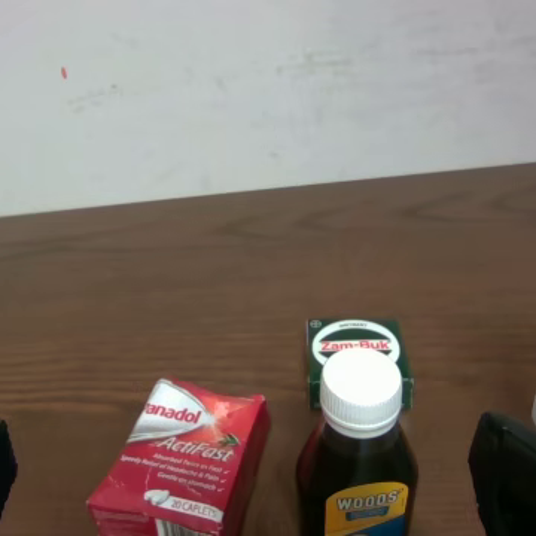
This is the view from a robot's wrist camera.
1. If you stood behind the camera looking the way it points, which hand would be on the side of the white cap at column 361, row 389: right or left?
Right
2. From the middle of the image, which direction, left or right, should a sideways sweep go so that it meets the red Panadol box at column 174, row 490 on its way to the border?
Left
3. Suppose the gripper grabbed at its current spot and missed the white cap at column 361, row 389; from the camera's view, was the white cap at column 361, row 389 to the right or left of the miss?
Right
